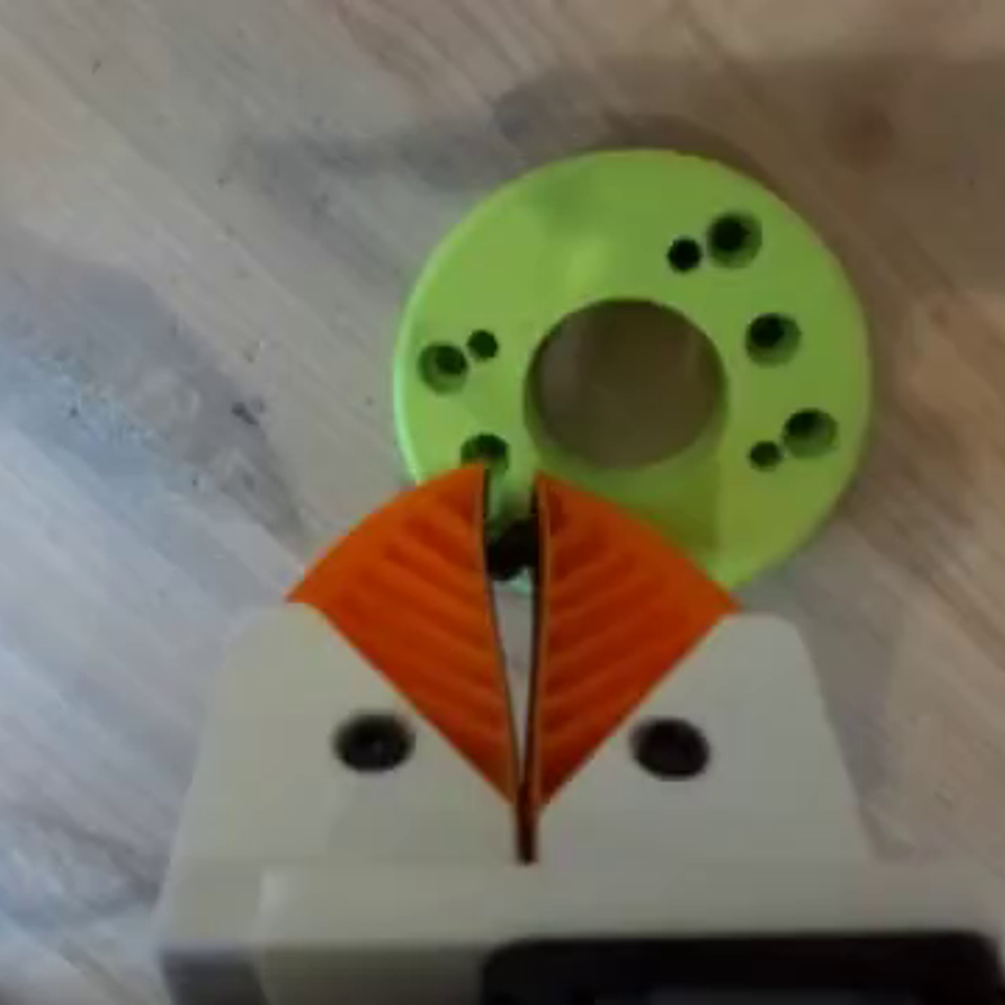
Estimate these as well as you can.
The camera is 212 mm above the tabletop.
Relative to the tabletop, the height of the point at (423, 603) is 93 mm.
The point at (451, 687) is 105 mm above the tabletop.
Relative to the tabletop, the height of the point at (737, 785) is 121 mm.
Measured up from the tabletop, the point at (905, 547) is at 0 mm.
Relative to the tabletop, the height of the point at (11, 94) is 0 mm.
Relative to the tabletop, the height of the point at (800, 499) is 22 mm.
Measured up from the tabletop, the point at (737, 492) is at 24 mm.
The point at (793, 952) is 141 mm above the tabletop.
